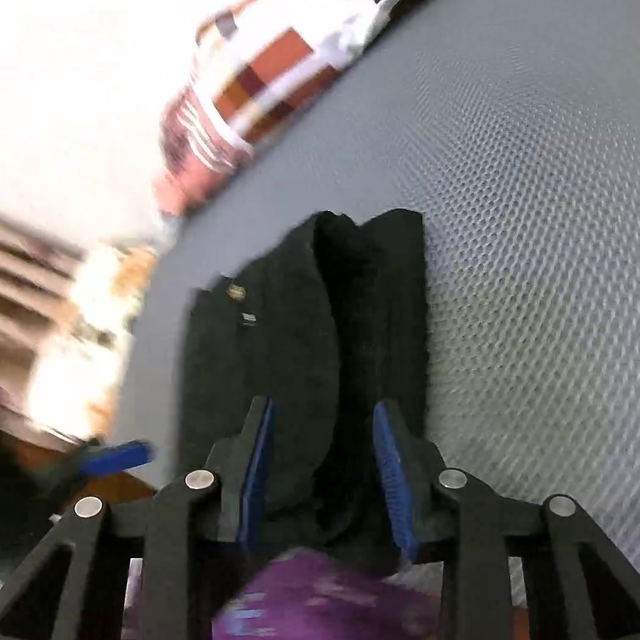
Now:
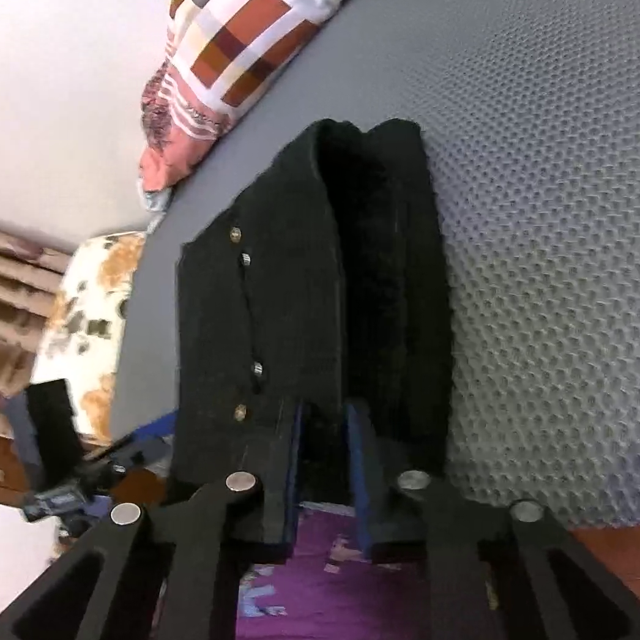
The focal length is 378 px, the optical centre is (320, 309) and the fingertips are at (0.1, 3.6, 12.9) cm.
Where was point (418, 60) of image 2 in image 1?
[429, 117]
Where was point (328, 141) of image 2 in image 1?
[326, 231]
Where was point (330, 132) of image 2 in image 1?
[328, 223]
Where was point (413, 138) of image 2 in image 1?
[411, 224]
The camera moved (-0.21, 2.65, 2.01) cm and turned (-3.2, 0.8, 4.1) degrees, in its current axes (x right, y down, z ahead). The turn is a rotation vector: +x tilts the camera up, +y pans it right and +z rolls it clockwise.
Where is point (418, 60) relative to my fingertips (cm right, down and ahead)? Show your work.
Same point in image 1: (429, 117)
Lens distortion: too large to triangulate
Depth ~ 22.7 cm
Right of the camera ~ 7.2 cm
Down from the camera ~ -18.4 cm
Offset = (right, down, depth) - fingertips = (7.2, -18.4, 22.7) - (0.1, 3.6, 12.9) = (7.1, -22.0, 9.8) cm
Between the fingers? no
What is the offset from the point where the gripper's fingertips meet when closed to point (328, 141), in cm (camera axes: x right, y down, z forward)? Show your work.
Same point in image 1: (326, 231)
Lens distortion: too large to triangulate
Depth ~ 16.2 cm
Right of the camera ~ 0.4 cm
Down from the camera ~ -7.8 cm
Offset = (right, down, depth) - fingertips = (0.4, -7.8, 16.2) - (0.1, 3.6, 12.9) = (0.3, -11.4, 3.3) cm
Between the fingers? no
